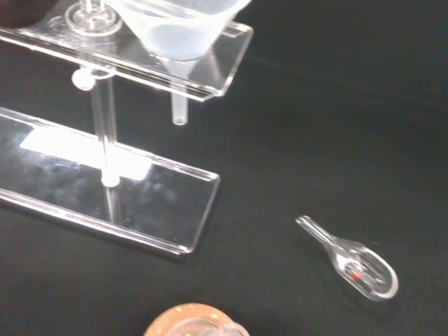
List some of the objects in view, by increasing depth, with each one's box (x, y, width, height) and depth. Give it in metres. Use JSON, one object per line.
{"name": "orange round object", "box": [144, 303, 89, 33], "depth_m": 0.320}
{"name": "clear acrylic stand", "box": [0, 0, 253, 254], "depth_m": 0.423}

